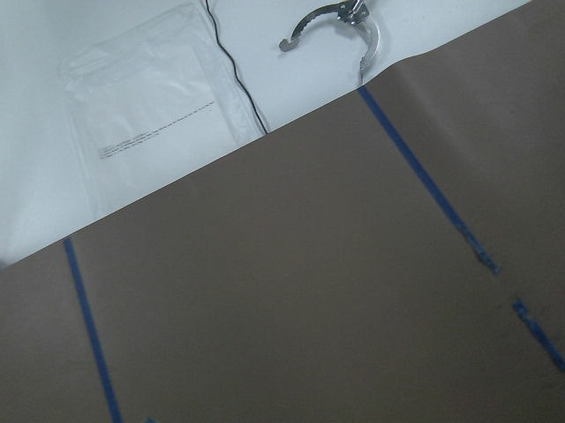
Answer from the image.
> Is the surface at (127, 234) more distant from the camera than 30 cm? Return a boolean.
True
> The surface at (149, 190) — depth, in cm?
53.3
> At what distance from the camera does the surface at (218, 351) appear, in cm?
39.7
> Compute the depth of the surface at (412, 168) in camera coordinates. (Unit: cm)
41.6
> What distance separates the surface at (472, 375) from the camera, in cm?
34.4
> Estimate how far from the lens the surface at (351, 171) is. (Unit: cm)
42.8
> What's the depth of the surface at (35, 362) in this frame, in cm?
42.5
